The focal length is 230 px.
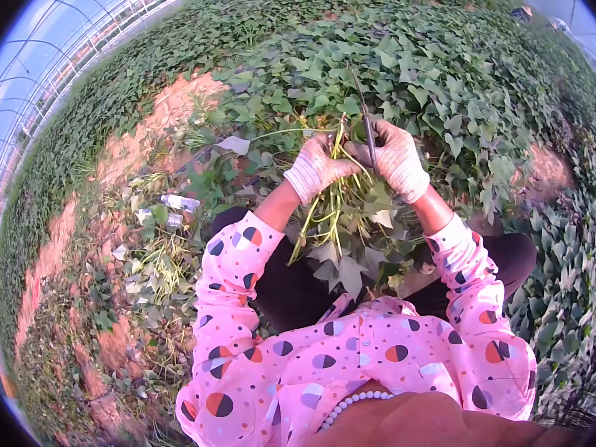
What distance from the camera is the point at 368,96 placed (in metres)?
0.834

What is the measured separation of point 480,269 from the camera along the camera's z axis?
27.4 centimetres

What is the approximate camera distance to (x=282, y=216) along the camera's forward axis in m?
0.351

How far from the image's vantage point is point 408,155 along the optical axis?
0.924 feet

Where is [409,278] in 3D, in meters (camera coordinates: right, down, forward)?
(0.420, 0.211, 0.779)

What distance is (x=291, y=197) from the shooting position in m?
0.339

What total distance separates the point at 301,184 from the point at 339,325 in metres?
0.228

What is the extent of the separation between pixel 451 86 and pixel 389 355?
102.9 centimetres

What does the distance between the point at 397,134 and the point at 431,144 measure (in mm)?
820

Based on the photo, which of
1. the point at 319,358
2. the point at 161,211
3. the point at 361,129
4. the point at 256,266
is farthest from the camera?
the point at 161,211

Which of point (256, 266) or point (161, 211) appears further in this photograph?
point (161, 211)

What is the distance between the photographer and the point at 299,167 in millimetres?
331

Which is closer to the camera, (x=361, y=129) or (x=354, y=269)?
(x=361, y=129)

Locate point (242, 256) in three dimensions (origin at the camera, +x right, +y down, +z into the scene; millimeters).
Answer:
(-86, 50, 342)

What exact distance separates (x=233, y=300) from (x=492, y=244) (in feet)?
2.118

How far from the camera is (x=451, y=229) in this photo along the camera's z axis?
29.4cm

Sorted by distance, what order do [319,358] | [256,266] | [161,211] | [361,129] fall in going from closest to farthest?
1. [319,358]
2. [361,129]
3. [256,266]
4. [161,211]

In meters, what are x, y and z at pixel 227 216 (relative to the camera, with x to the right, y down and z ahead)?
(-0.134, -0.014, 0.420)

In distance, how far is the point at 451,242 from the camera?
29.6 centimetres

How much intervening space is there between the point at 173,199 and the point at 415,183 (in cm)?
105.3

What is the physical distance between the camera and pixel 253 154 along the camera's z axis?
2.725 feet

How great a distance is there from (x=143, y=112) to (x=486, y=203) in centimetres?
245.2

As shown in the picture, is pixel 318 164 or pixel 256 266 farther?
pixel 256 266
